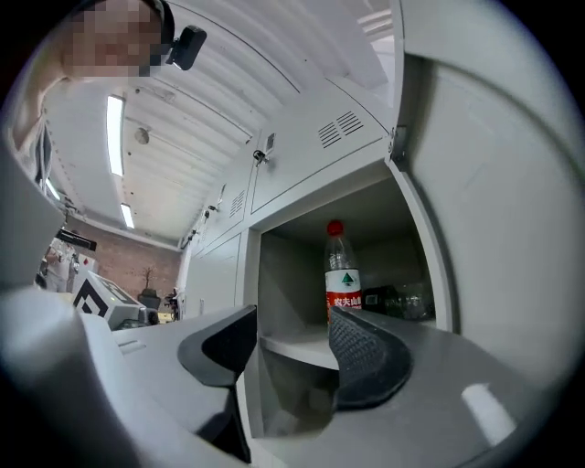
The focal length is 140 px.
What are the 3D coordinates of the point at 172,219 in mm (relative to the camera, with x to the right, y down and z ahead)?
(-2718, -357, 2518)

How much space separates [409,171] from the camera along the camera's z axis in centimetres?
9.5

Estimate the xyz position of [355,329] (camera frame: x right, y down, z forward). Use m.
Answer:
(0.034, 0.051, 0.062)

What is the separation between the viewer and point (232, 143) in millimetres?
1387

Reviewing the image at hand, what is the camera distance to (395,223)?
291 millimetres

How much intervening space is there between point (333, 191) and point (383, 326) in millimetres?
150

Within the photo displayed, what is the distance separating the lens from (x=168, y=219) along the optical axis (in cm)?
249.7

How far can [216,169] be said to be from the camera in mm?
1690

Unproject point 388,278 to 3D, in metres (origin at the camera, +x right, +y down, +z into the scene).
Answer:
(0.305, 0.137, 0.381)

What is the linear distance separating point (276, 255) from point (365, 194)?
230mm

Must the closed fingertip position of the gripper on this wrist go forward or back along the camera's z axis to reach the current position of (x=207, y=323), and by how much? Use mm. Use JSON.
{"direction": "back", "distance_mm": 52}

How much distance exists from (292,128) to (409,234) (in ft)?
1.467

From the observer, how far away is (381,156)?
11.8 cm

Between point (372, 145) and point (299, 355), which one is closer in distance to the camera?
point (372, 145)

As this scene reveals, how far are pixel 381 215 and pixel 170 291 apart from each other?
15.320 feet

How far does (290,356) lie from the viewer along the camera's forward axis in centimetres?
17.5

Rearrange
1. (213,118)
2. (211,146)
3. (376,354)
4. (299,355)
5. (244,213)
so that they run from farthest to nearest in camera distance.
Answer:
(211,146), (213,118), (244,213), (299,355), (376,354)

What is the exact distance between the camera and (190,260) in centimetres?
60.6

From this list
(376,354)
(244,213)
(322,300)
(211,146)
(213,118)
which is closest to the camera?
(376,354)

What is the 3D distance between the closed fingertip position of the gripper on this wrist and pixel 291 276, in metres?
0.239

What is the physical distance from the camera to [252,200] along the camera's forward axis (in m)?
0.282

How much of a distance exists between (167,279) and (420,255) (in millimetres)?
4764

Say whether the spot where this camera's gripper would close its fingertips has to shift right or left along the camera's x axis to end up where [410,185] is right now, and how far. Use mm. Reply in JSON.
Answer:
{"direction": "right", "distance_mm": 106}

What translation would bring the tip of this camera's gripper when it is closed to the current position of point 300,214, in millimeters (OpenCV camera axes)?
(18, -85, 99)

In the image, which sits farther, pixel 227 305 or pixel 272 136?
pixel 272 136

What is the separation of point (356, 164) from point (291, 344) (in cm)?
27.6

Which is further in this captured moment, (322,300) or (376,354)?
(322,300)
